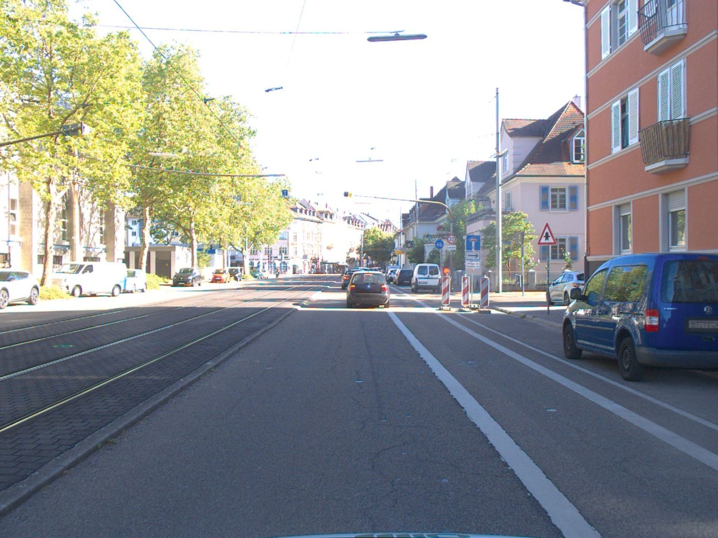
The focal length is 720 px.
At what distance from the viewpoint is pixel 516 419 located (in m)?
7.49

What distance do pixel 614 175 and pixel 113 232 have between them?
151ft

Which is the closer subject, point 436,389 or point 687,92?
point 436,389

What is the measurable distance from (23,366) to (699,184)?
1521 centimetres

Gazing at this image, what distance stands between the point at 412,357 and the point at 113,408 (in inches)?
241

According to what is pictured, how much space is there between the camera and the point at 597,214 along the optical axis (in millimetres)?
25060

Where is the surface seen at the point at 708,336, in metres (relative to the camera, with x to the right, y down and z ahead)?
(4.79, 0.88, 9.84)

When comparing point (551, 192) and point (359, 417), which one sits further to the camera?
point (551, 192)

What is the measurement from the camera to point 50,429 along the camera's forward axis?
6.49 m

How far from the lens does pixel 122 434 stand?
6561 millimetres

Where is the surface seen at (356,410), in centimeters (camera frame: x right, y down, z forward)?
(-3, 146, 783)

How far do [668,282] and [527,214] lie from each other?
37.0 metres

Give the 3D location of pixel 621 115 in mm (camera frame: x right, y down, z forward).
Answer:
(8270, -4611, 22626)

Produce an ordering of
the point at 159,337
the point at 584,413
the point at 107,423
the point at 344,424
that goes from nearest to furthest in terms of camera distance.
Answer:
the point at 107,423
the point at 344,424
the point at 584,413
the point at 159,337

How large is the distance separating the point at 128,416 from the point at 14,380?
10.1 feet

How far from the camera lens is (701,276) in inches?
457

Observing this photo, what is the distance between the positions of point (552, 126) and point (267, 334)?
118 ft

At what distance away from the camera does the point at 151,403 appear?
786 cm

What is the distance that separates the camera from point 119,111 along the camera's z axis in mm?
34839

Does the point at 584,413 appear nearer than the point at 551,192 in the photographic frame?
Yes

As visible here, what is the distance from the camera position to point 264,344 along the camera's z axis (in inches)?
576

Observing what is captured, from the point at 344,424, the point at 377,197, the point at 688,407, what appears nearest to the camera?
the point at 344,424

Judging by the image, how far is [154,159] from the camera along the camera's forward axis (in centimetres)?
5163
